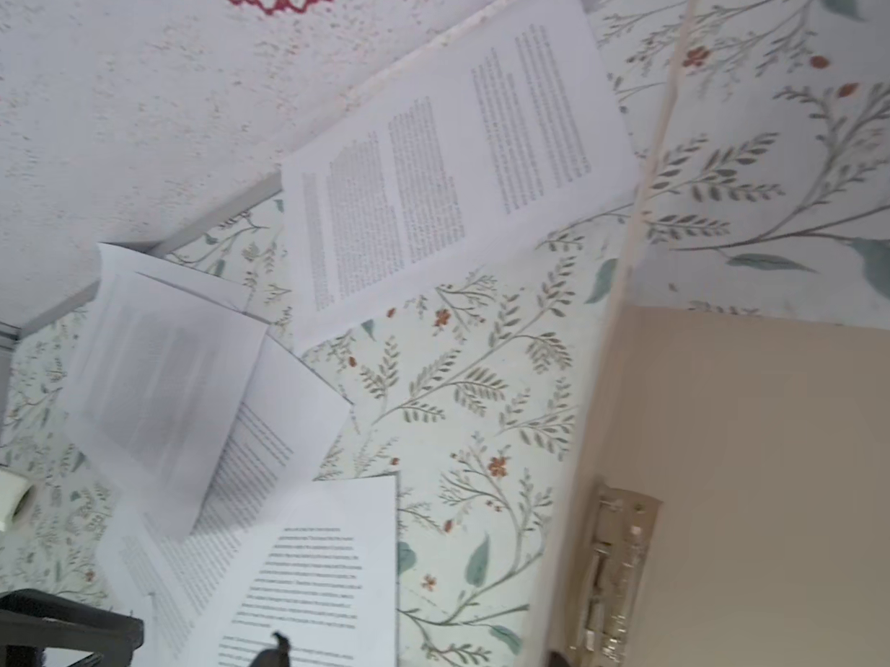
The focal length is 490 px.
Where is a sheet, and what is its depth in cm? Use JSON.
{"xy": [484, 151], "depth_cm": 37.7}
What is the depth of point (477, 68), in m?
0.397
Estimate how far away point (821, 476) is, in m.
0.234
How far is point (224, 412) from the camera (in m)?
0.467
